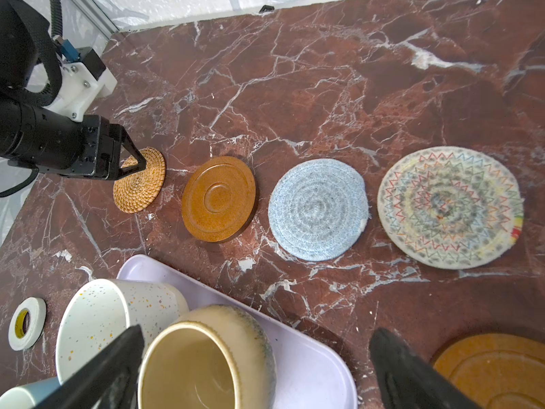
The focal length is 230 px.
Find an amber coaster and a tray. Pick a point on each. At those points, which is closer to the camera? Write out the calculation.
Amber coaster: pixel (219, 189), depth ~ 30.3 cm
Tray: pixel (314, 377), depth ~ 20.7 cm
Depths: 20.7 < 30.3
Closer to the camera: tray
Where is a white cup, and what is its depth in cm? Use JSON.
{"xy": [110, 305], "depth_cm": 24.8}
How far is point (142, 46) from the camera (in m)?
0.502
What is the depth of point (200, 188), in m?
0.315
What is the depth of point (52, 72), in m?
0.213
